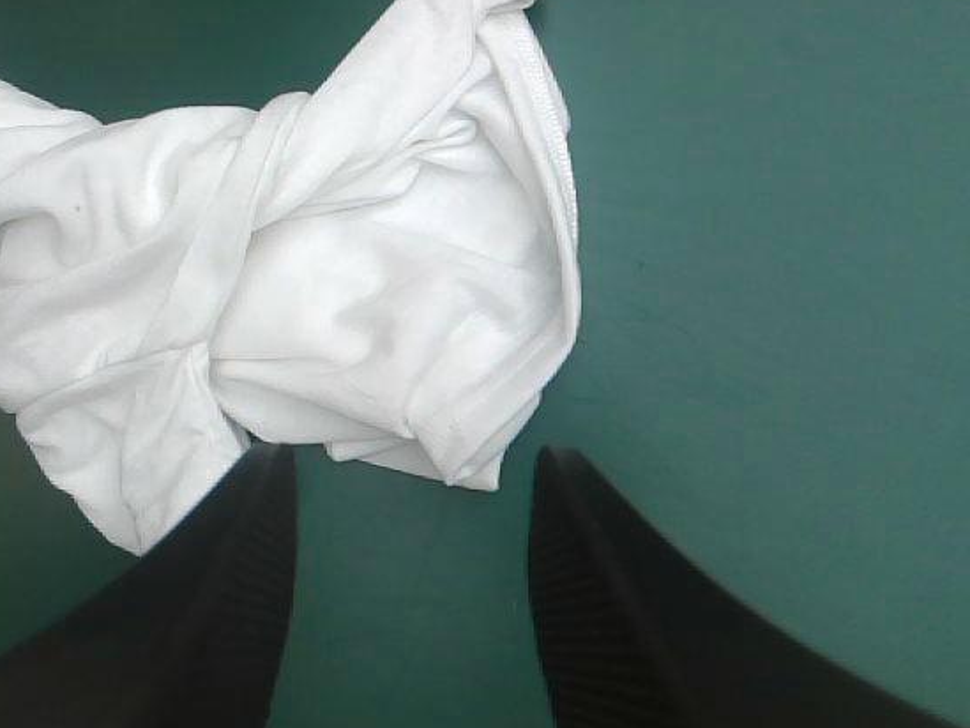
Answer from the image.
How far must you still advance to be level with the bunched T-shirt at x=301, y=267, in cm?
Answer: 21.8 centimetres.
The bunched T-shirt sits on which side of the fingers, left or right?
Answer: Left.
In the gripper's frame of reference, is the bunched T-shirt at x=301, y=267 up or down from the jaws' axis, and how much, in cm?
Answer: Down: 4.4 centimetres.
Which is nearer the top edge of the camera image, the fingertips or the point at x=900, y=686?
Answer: The fingertips.
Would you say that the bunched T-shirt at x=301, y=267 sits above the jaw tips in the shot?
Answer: Yes.
